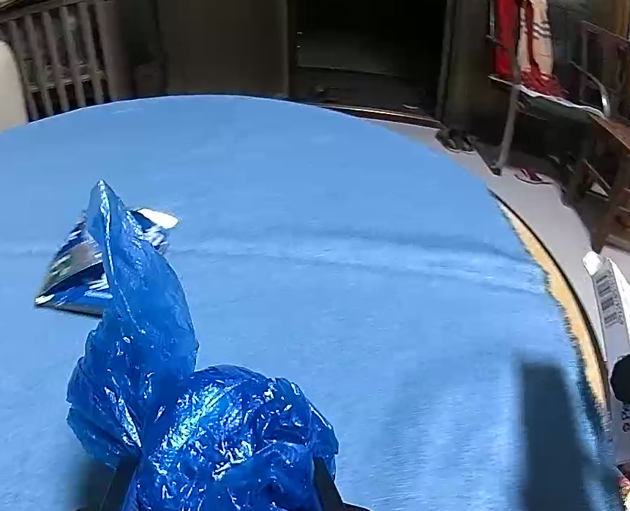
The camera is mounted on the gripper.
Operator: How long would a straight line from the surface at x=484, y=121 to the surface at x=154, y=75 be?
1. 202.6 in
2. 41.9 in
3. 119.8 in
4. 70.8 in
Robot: 4. 70.8 in
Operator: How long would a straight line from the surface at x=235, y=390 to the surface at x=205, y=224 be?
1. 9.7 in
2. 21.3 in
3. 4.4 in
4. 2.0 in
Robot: 1. 9.7 in
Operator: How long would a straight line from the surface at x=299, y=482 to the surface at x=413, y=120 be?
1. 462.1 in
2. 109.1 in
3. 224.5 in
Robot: 2. 109.1 in
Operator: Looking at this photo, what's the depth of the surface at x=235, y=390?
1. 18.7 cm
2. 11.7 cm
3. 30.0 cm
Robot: 2. 11.7 cm
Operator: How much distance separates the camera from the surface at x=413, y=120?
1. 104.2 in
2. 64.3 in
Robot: 1. 104.2 in
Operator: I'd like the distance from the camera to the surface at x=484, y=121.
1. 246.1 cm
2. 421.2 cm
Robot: 1. 246.1 cm
